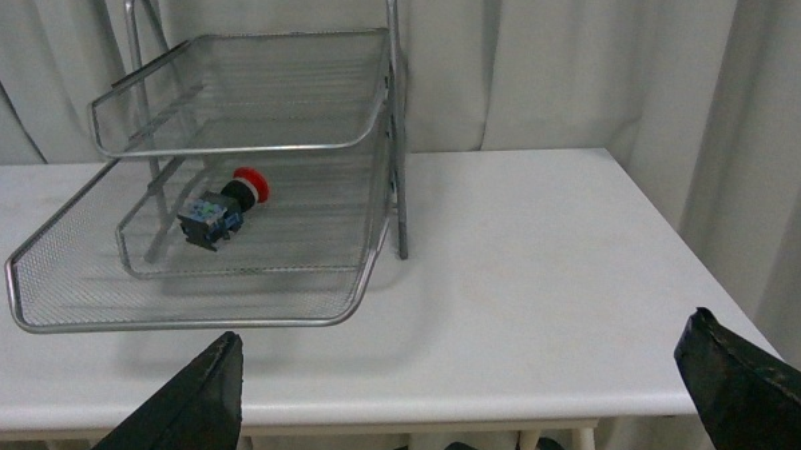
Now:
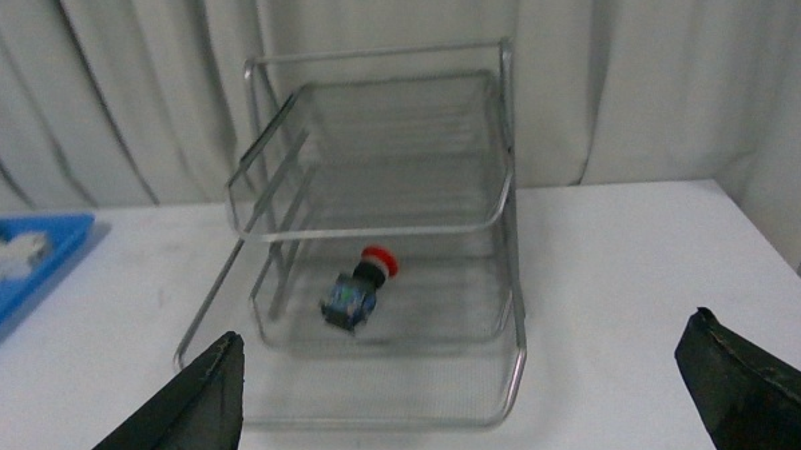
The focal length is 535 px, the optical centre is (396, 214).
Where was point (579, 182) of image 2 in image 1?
[479, 148]
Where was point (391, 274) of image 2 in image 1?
[261, 198]
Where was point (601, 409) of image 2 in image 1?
[469, 333]
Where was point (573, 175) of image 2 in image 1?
[472, 140]
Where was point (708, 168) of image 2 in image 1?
[598, 136]
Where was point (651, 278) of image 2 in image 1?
[535, 226]
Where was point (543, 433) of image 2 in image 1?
[409, 355]
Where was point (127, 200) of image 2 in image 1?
[11, 159]
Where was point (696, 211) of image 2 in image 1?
[584, 173]
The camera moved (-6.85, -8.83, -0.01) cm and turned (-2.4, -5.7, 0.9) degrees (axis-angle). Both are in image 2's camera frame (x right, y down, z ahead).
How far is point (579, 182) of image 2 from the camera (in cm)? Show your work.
Same point in image 1: (479, 148)
Lens distortion: small
Corrected for the turn = (479, 148) rotated by (2.4, 5.7, -0.9) degrees = (534, 122)
Shift in y = 122 - 182 = -60 px
Pixels from centre = 122 - 214 = -92 px
Depth = (focal length * move down - pixels from centre * move ahead) / shift = (535 * (-8.83) - (-92) * (-0.01)) / (-60) = (-4724.05 - 0.92) / (-60) = -4724.97 / (-60) = 78.7 cm
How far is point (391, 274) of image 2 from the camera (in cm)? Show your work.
Same point in image 1: (261, 198)
Lens distortion: small
Corrected for the turn = (261, 198) rotated by (2.4, 5.7, -0.9) degrees = (316, 178)
Shift in y = 178 - 274 = -96 px
Pixels from centre = 178 - 214 = -36 px
Depth = (focal length * move down - pixels from centre * move ahead) / shift = (535 * (-8.83) - (-36) * (-0.01)) / (-96) = (-4724.05 - 0.36) / (-96) = -4724.41 / (-96) = 49.2 cm
